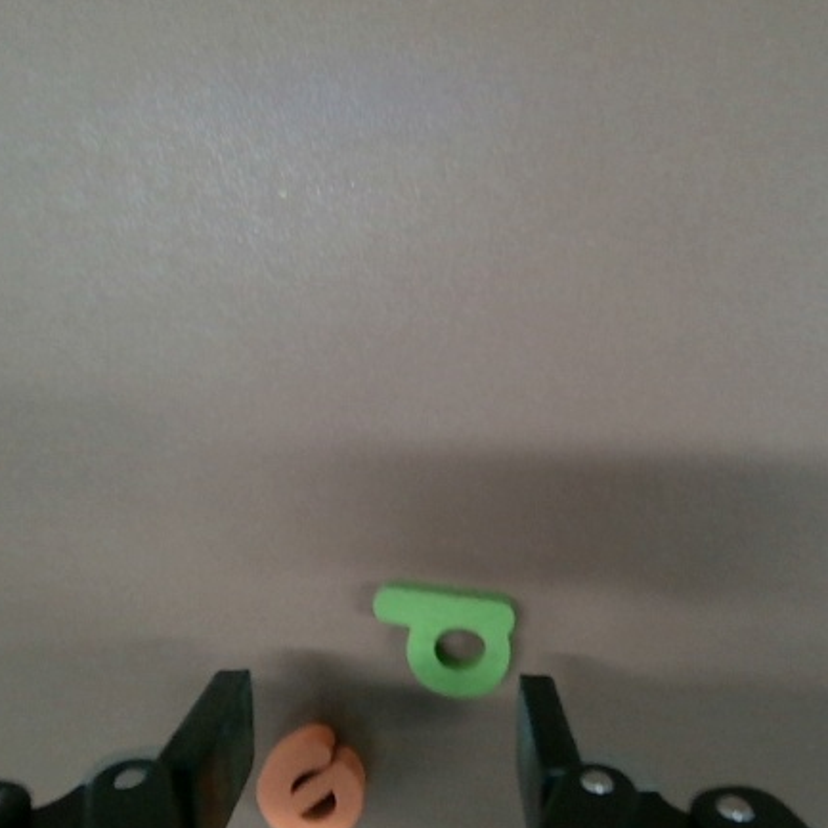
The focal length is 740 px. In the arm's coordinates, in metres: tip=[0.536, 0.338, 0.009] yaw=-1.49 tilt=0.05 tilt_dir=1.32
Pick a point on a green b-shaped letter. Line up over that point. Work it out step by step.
Green b-shaped letter: at (429, 610)
Spot straight below the gripper: (394, 682)
Error right in the picture ≈ 0.009 m
Error up in the picture ≈ 0.021 m
Picture right, in the arm's axes = (cos(yaw), sin(yaw)) = (cos(-1.49), sin(-1.49)) = (0.081, -0.997)
Picture up, in the arm's axes = (-sin(yaw), cos(yaw)) = (0.997, 0.081)
Move = error right × picture right + error up × picture up = 0.009 × (0.081, -0.997) + 0.021 × (0.997, 0.081) = (0.022, -0.007) m
New position = tip + move = (0.536, 0.338) + (0.022, -0.007) = (0.558, 0.331) m
Length of the move = √(0.022² + (-0.007)²) = 0.023 m
Lined up to begin with (within 0.02 m)? 0.023 ≥ 0.02, so no
